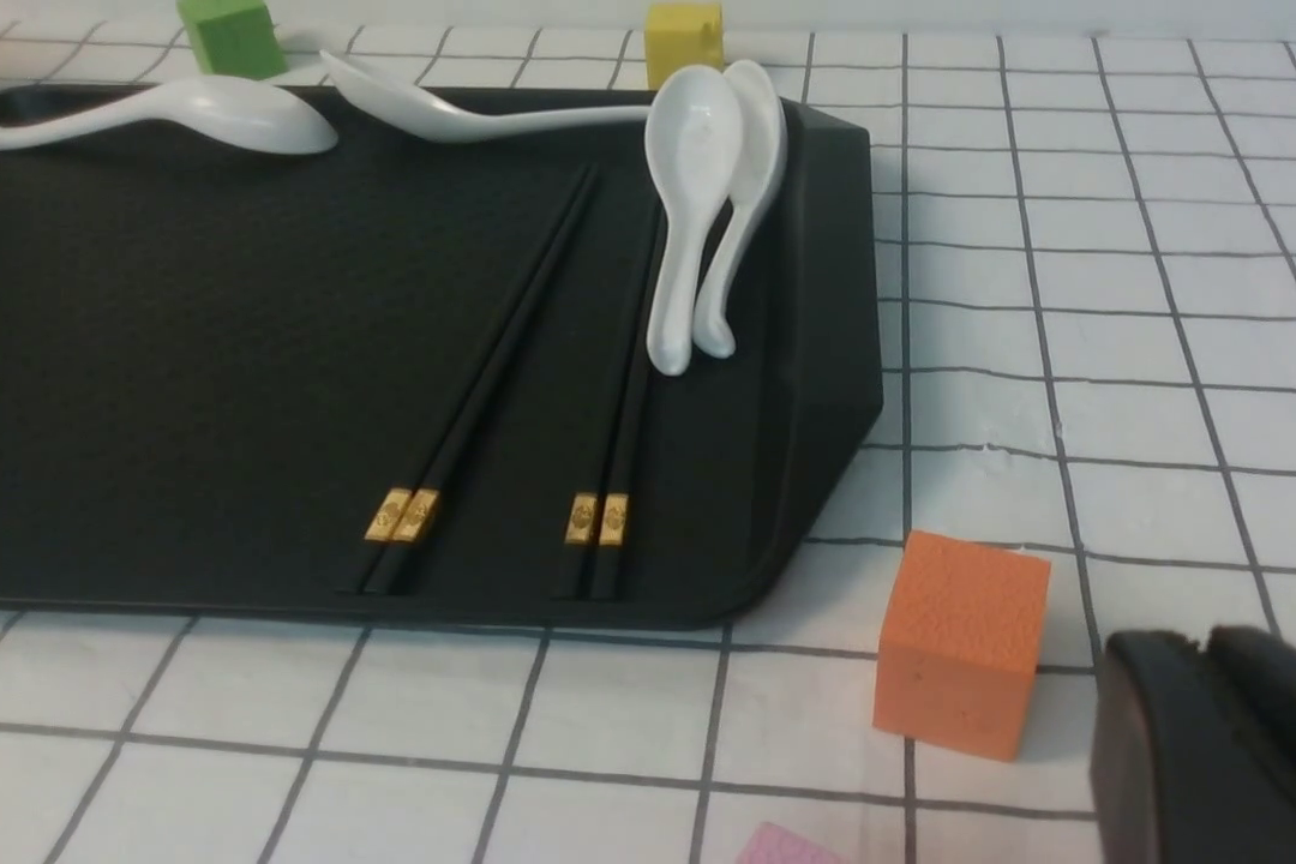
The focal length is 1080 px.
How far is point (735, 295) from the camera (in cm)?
37.8
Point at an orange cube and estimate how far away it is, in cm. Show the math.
Position in the image: (961, 643)
Edges: (938, 746), (982, 545)
Size in the image = sqrt((982 - 938)^2 + (746 - 545)^2) = 206 px
Actual size ≈ 4.6 cm
Distance = focal length * actual size / size in the image = 1080 * 4.6 / 206 = 24.1 cm
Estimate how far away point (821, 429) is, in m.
0.298
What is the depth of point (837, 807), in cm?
23.8
